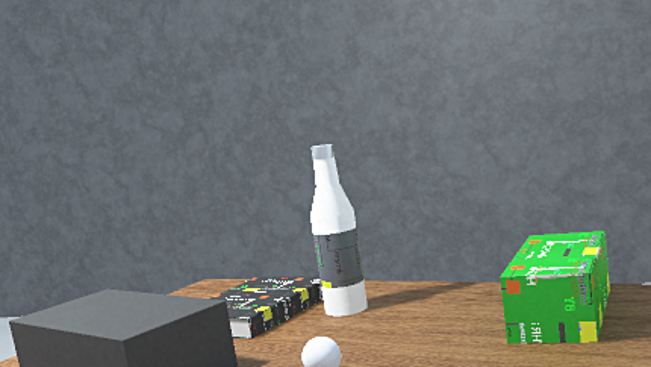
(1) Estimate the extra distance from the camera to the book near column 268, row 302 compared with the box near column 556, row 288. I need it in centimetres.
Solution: 26.3
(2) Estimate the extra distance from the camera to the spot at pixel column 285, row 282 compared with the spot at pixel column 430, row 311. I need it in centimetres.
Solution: 16.8
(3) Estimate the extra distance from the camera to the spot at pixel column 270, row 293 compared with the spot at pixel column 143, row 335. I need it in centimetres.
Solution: 31.0
